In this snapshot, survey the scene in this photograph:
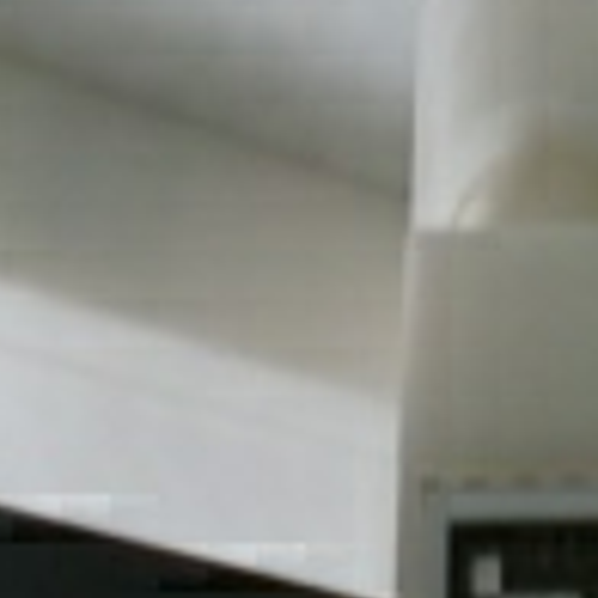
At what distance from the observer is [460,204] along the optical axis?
112 mm

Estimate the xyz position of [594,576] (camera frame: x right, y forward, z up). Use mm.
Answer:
(27, 84, -14)

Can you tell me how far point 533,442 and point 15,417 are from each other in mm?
79

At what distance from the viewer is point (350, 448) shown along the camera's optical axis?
0.137 metres

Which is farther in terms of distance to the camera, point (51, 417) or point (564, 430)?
point (51, 417)

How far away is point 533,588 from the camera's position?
0.279ft

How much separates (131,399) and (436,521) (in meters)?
0.059

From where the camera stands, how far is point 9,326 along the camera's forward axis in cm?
13.5

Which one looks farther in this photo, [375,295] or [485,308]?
[375,295]

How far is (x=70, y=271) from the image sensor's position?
0.134 m

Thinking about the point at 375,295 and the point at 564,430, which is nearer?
the point at 564,430

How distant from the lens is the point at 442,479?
0.300 feet

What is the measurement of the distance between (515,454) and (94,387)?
0.219ft

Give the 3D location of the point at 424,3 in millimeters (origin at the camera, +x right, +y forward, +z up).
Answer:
(17, 134, 23)

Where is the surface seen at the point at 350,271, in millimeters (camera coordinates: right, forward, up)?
(7, 141, 2)

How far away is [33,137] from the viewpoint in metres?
0.142

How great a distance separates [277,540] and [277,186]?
3.0cm

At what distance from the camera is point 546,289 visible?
0.321ft

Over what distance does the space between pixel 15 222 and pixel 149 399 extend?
0.021 meters

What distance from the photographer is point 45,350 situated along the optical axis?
13.5cm
